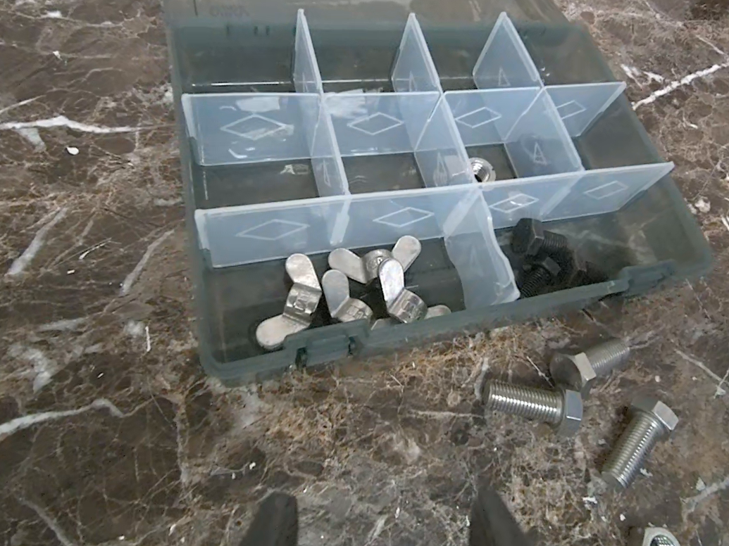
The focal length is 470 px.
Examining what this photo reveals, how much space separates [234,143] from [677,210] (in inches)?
10.99

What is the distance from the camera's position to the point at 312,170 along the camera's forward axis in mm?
303

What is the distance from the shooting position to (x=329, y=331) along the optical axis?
0.215 meters

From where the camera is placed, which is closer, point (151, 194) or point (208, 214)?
point (208, 214)

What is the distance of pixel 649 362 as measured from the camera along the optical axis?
0.301 meters

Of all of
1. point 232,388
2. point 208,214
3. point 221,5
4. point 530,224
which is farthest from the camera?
point 221,5

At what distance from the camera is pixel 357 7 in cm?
37.7

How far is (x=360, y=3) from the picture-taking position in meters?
0.380

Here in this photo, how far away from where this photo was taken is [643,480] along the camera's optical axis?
26.9 centimetres

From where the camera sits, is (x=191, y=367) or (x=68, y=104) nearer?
(x=191, y=367)

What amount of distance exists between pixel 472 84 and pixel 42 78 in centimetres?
29.2

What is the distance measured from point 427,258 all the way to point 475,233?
0.040 m

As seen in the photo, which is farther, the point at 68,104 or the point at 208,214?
the point at 68,104

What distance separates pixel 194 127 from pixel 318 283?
103 millimetres

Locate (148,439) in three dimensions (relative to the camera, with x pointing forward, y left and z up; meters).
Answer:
(0.230, 0.101, -0.072)

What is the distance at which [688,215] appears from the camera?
0.958ft

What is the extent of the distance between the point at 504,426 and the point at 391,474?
7.0cm

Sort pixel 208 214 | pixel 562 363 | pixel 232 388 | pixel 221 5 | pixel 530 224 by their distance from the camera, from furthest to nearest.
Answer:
pixel 221 5 → pixel 530 224 → pixel 562 363 → pixel 232 388 → pixel 208 214

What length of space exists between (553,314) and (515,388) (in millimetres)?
62

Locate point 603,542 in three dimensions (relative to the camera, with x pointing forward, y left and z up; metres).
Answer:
(0.252, -0.127, -0.133)

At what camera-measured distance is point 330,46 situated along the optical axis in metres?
0.310

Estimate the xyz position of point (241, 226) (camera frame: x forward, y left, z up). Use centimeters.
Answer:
(23.0, 5.9, 2.1)

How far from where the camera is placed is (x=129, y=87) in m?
0.304
